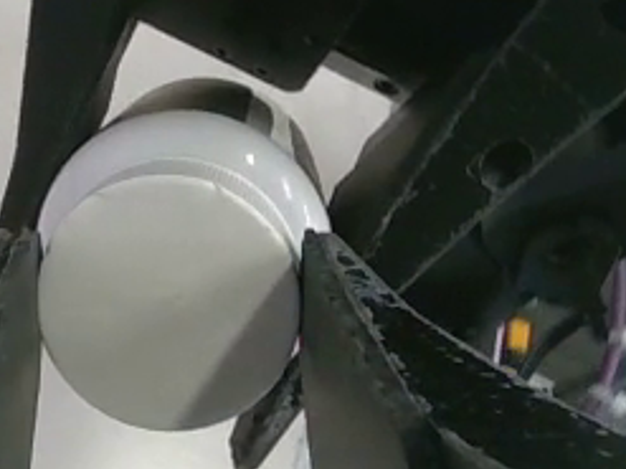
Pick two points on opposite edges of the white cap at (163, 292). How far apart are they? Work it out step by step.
Real size: about 4.9 cm
Endpoints: (127, 423), (214, 115)
Size in pixels = sqrt((214 - 127)^2 + (423 - 115)^2) = 320 px
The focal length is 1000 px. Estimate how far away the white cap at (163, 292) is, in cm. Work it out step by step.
Distance = focal length * real size / size in pixels = 1000 * 4.9 / 320 = 15.3 cm
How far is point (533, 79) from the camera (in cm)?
14.7
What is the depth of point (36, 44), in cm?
16.3
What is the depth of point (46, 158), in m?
0.171
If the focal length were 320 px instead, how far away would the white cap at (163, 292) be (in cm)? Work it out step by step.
Distance = focal length * real size / size in pixels = 320 * 4.9 / 320 = 4.9 cm
